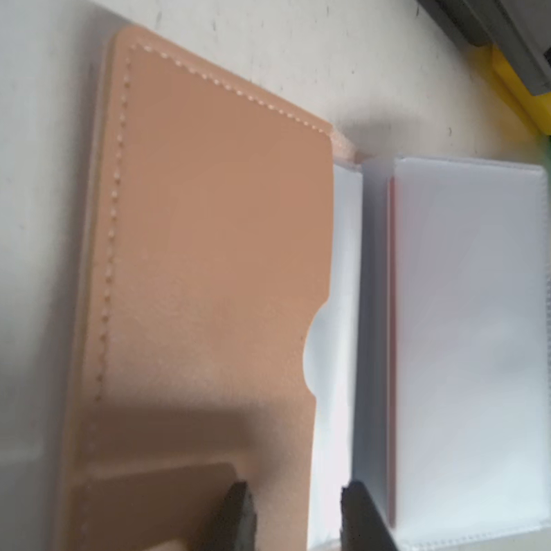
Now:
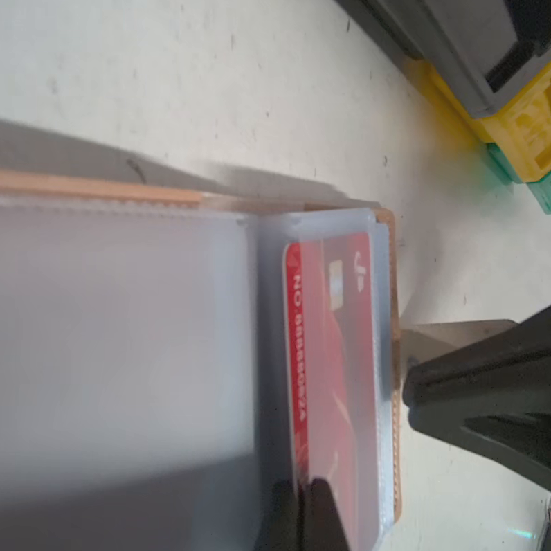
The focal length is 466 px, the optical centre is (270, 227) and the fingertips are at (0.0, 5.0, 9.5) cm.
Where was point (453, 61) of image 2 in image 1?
[511, 34]
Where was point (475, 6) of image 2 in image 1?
out of view
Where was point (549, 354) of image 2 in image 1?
out of view
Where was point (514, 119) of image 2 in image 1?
out of view
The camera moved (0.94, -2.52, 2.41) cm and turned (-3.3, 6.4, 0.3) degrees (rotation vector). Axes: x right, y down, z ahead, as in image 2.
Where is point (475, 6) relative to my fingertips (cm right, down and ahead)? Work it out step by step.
In image 1: out of view, so can't triangulate
Depth: about 13.5 cm
Right of the camera: about 5.9 cm
Down from the camera: about -6.0 cm
Offset = (right, down, depth) - fingertips = (5.9, -6.0, 13.5) - (0.0, 5.0, 9.5) = (5.9, -11.0, 4.0) cm
Between the fingers? no
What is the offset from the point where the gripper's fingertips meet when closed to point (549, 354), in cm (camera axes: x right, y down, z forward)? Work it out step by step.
In image 1: out of view, so can't triangulate
Depth: about 13.7 cm
Right of the camera: about 8.1 cm
Down from the camera: about 3.4 cm
Offset = (right, down, depth) - fingertips = (8.1, 3.4, 13.7) - (0.0, 5.0, 9.5) = (8.1, -1.6, 4.2) cm
Between the fingers? no
